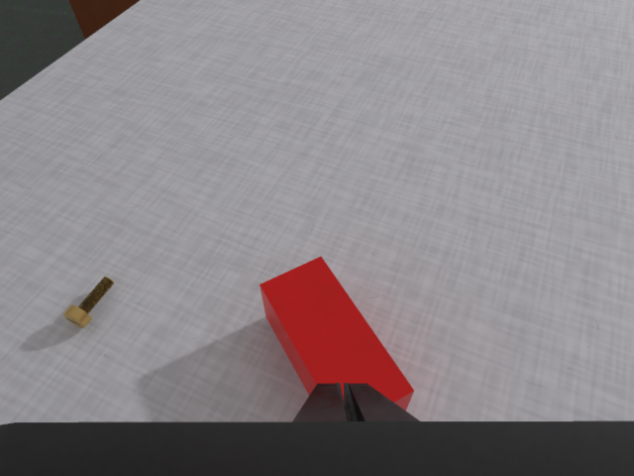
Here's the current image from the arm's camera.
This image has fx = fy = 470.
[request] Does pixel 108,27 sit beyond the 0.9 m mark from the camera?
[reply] no
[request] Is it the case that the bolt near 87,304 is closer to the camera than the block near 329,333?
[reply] no
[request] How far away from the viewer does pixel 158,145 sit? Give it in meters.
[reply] approximately 0.397 m
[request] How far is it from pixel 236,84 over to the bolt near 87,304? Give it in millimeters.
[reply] approximately 252 mm
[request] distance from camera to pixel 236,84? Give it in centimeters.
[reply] approximately 44.9 cm
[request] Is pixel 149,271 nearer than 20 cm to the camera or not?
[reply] no
